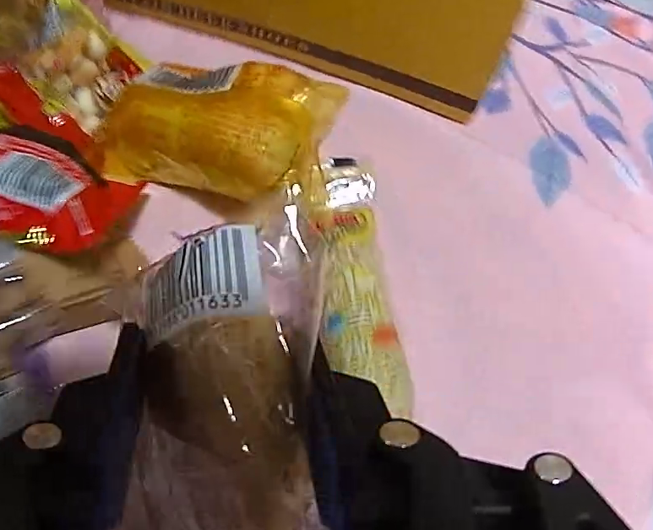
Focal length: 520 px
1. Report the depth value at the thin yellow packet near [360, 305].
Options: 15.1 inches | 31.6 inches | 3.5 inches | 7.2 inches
7.2 inches
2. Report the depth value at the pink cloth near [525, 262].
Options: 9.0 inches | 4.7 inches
9.0 inches
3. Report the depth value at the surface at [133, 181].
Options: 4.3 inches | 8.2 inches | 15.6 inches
8.2 inches
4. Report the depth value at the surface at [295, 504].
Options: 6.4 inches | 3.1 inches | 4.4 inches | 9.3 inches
4.4 inches
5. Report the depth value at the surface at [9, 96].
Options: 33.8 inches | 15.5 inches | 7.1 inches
7.1 inches
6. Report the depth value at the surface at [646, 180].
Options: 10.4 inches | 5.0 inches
10.4 inches
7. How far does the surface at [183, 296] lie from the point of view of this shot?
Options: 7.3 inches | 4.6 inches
4.6 inches
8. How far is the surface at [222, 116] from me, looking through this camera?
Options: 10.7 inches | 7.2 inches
7.2 inches
